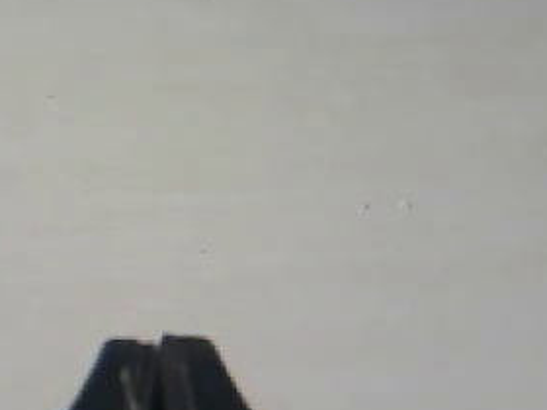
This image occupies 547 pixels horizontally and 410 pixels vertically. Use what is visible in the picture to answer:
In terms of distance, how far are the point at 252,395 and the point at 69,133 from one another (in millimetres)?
180

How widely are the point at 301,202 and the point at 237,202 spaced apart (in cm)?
2.9

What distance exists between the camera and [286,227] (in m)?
0.420

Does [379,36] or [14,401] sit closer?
[14,401]

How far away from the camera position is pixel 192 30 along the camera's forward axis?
556 millimetres

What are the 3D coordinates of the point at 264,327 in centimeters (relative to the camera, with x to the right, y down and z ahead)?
(-0.4, 4.6, 37.2)

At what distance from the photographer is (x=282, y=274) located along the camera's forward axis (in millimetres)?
396

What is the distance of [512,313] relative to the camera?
15.42 inches

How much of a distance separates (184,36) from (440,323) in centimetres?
24.6

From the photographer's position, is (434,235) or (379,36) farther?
(379,36)

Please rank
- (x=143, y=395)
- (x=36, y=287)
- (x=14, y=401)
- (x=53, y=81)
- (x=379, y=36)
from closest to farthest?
(x=143, y=395), (x=14, y=401), (x=36, y=287), (x=53, y=81), (x=379, y=36)

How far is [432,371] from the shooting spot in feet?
1.192

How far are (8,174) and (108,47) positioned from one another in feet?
0.422

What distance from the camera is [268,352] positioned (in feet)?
1.187

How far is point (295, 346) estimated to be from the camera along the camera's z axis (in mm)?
366

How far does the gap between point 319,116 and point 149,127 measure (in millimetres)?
87

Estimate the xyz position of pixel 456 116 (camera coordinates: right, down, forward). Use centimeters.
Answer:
(9.2, -4.6, 50.4)

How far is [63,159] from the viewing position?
44.4 centimetres

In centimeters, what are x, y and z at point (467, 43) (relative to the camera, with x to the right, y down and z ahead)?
(11.1, -9.3, 56.5)

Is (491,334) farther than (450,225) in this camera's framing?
No

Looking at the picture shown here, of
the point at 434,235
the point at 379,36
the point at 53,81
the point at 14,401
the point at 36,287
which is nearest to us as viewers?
the point at 14,401

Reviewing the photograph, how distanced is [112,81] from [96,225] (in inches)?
4.78

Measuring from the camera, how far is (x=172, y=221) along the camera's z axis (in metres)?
0.416
